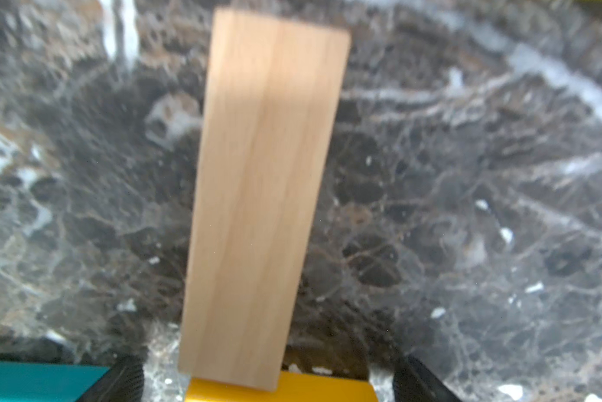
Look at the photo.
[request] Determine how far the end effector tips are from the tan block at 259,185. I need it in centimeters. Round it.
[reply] 6
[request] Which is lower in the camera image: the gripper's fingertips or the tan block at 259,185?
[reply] the gripper's fingertips
